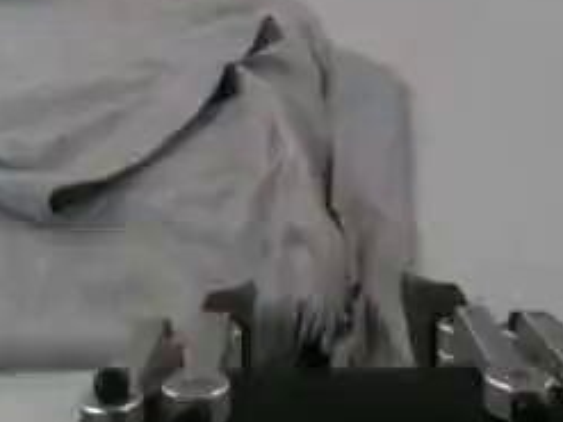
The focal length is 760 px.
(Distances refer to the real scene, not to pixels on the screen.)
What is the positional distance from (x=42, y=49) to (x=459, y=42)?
0.241 metres

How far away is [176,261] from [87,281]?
0.031 metres

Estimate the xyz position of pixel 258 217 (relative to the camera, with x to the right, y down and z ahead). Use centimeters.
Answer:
(-0.8, 0.2, 29.0)

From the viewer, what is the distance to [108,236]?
0.286m

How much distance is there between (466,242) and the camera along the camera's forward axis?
0.290 m

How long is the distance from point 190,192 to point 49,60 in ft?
0.492

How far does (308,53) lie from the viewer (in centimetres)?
38.9

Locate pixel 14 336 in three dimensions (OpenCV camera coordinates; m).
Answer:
(-0.083, 0.039, 0.245)

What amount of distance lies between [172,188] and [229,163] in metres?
0.028

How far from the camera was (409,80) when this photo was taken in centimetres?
39.8

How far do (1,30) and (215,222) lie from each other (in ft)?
0.741

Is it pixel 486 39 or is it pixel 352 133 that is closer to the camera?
pixel 352 133

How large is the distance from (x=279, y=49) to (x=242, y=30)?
3.8cm

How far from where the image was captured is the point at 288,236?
0.264 metres

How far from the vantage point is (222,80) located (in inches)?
14.64

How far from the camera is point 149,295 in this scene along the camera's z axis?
0.858ft

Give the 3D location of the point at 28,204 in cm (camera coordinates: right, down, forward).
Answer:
(-9.6, -0.3, 29.3)

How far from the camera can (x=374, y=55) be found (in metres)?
0.424

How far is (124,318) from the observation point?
25.2 centimetres
